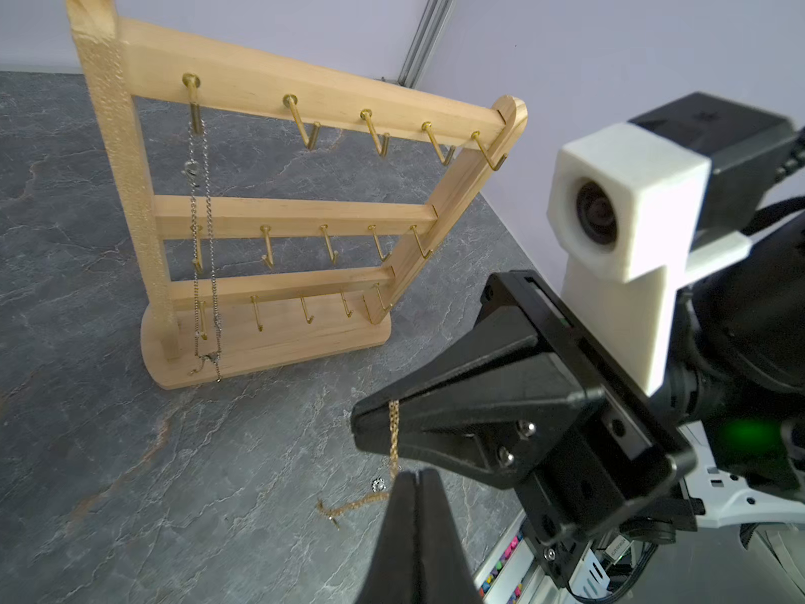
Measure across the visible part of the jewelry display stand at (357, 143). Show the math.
Real size ~ 23.7 cm
Edges: (119, 194), (525, 108)
Size in pixels = sqrt((525 - 119)**2 + (194 - 108)**2) = 415 px
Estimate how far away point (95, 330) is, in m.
0.31
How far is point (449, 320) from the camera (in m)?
0.49
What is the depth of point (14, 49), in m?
0.40
